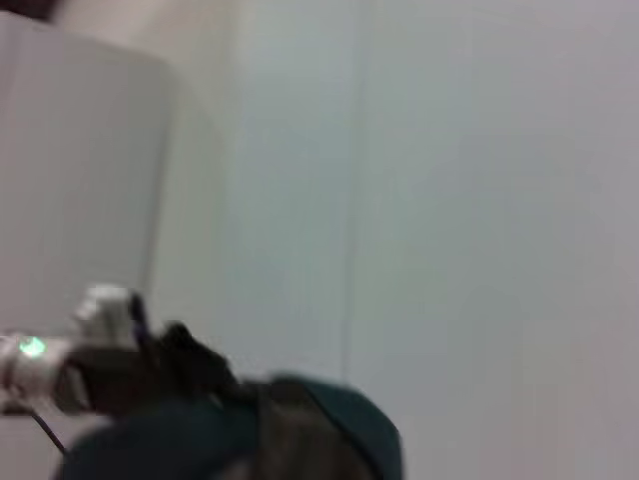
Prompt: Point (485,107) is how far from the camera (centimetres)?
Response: 59.1 centimetres

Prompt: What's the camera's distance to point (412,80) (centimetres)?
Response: 67.9 centimetres

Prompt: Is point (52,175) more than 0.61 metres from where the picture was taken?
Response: Yes

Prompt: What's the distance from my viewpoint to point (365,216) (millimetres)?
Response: 707 millimetres

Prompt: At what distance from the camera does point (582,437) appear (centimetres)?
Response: 47.5 centimetres

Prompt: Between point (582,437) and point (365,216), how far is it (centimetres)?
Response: 33.2 centimetres

